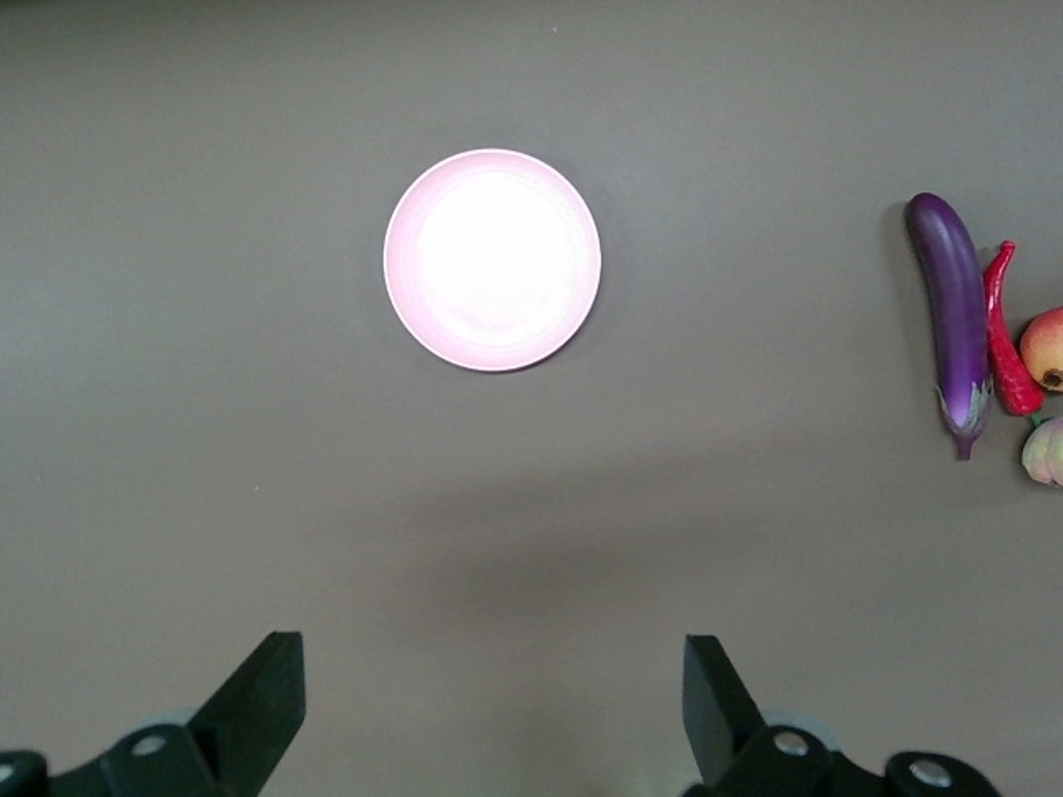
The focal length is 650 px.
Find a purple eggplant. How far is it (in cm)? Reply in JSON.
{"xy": [939, 236], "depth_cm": 55.4}
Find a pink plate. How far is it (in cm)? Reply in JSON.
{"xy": [492, 253], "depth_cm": 59.6}
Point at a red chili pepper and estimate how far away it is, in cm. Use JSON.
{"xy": [1020, 394], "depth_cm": 57.5}
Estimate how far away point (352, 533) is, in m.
0.646
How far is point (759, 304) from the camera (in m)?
0.604
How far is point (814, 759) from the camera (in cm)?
10.0
